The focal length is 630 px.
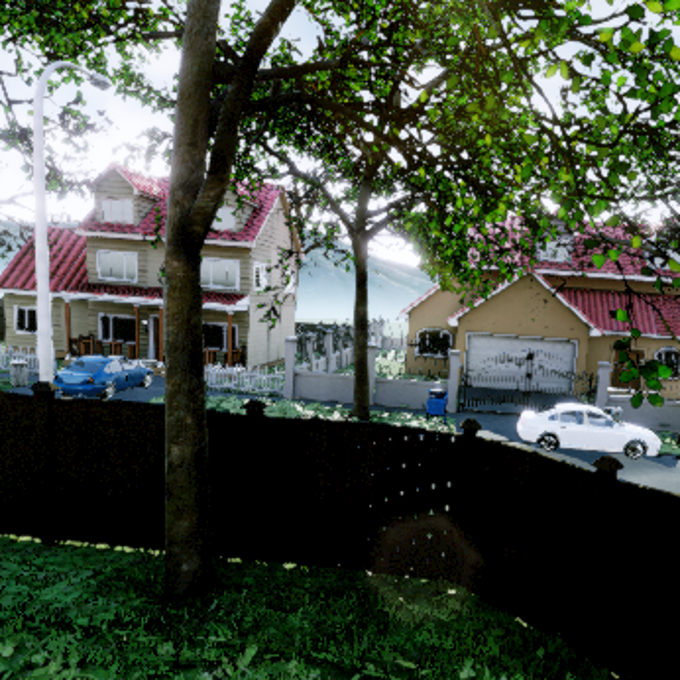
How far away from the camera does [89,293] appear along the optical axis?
30.6 m

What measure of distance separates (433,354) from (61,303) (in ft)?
63.4

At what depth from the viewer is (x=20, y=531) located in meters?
10.8

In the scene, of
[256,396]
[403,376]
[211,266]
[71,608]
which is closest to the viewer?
[71,608]

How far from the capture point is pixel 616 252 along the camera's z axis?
4145 millimetres

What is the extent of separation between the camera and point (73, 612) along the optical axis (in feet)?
27.1

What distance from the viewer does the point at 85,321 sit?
3402 centimetres

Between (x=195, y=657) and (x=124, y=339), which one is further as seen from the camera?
(x=124, y=339)

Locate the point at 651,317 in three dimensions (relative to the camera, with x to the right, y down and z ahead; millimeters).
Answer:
(16303, -1149, 31296)

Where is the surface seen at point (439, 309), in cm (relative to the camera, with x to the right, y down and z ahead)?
(570, -157, 3508)

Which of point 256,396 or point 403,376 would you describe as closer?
point 256,396

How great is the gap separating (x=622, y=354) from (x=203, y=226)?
5977 millimetres

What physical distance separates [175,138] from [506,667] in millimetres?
7832

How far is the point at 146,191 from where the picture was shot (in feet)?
106

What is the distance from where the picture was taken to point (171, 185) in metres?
8.72

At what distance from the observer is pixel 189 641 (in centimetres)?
756

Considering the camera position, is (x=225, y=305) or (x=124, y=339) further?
(x=124, y=339)

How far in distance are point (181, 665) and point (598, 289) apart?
31269mm

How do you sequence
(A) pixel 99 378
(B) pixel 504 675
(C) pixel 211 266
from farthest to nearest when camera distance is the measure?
(C) pixel 211 266 > (A) pixel 99 378 > (B) pixel 504 675

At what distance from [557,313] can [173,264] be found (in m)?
22.8

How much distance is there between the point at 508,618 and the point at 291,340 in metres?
18.8

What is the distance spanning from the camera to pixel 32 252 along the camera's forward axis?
33.7m

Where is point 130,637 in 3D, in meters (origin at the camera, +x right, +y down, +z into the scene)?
(-2.38, 3.47, 7.28)
